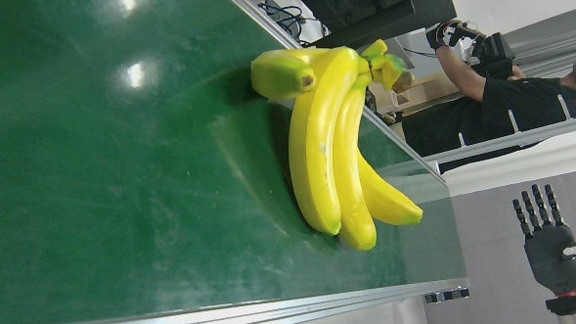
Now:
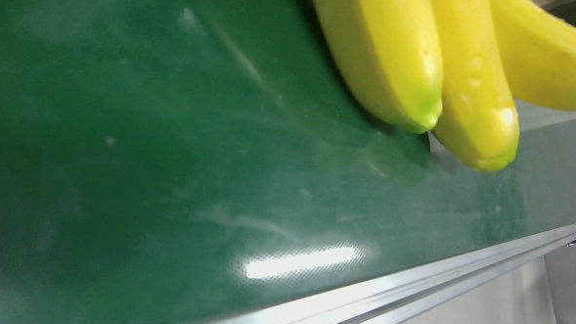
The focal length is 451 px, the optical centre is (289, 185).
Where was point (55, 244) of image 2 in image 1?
[110, 276]
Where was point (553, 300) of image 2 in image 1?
out of view
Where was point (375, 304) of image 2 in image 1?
[247, 318]
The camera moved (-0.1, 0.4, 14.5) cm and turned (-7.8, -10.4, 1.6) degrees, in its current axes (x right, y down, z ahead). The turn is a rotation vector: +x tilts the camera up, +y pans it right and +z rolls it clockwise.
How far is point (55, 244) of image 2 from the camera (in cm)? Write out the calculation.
Same point in image 1: (110, 276)
Lens distortion: small
Corrected for the turn = (110, 276) rotated by (7.8, 10.4, -1.6) degrees = (203, 214)
Parallax in x = 203 - 55 = 148 px
Pixels from centre = 203 - 289 = -86 px
Depth = (focal length * move right - pixels from centre * move ahead) / parallax = (451 * (-0.1) - (-86) * 14.5) / 148 = (-45.1 - (-1247)) / 148 = 1201.9 / 148 = 8.1 cm
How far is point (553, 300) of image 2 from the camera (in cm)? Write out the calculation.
Same point in image 1: out of view, so can't triangulate
Estimated depth: about 132.7 cm
